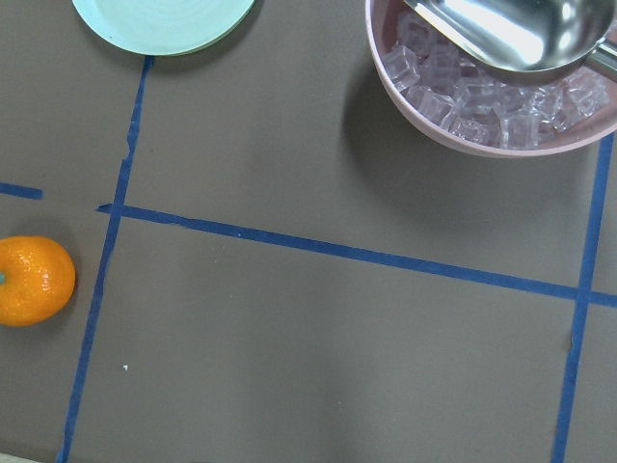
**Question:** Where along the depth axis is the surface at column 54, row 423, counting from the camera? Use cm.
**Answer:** 38.7 cm.

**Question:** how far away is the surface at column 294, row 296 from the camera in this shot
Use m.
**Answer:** 0.379 m.

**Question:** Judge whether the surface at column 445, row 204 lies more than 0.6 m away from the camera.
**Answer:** No.

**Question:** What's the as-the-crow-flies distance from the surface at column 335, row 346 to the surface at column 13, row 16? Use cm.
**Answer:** 42.5 cm.

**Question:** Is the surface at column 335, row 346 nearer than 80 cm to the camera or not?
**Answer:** Yes.

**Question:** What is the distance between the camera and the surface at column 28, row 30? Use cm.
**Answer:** 41.4 cm.

